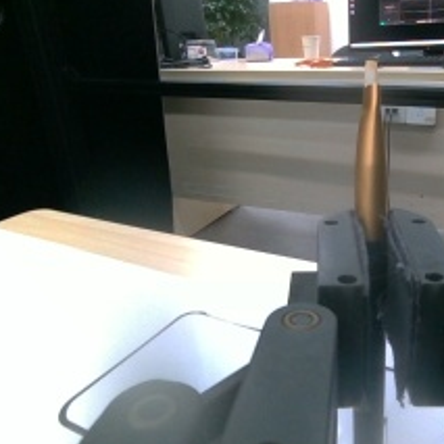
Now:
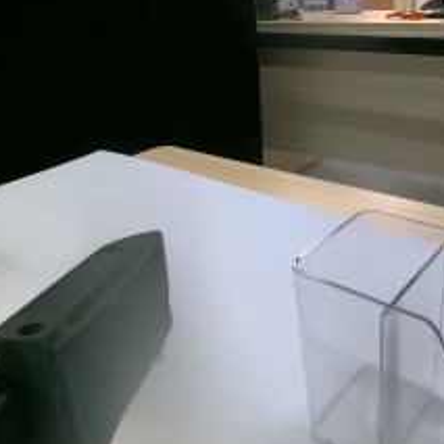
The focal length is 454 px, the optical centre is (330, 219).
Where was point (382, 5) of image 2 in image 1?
[294, 53]
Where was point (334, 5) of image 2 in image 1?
[245, 53]
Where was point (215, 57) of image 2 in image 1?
[116, 107]
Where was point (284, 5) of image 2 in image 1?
[194, 53]
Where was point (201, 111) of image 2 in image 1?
[103, 163]
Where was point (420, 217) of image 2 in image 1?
hidden
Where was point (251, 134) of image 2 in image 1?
[158, 185]
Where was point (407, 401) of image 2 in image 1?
out of view
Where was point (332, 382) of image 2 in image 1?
out of view
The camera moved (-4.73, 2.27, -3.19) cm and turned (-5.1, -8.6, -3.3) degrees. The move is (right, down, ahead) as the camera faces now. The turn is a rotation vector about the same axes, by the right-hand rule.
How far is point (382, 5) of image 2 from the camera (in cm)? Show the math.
Match in image 1: (294, 53)
Lens distortion: small
Without the rotation = (294, 53) rotated by (5.1, 8.6, 3.3) degrees = (373, 5)
Disparity in x = 373 - 382 = -9 px, too small to triangulate
Depth ≈ 204.1 cm
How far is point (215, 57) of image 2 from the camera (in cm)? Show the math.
Match in image 1: (116, 107)
Lens distortion: small
Without the rotation = (116, 107) rotated by (5.1, 8.6, 3.3) degrees = (197, 61)
Disparity in x = 197 - 215 = -18 px
Pixels from centre = 197 - 330 = -133 px
Depth = (focal length × move right - pixels from centre × move ahead) / disparity = (454 × (-4.73) - (-133) × (-3.19)) / (-18) = (-2147.42 - 424.27) / (-18) = -2571.69 / (-18) = 142.9 cm
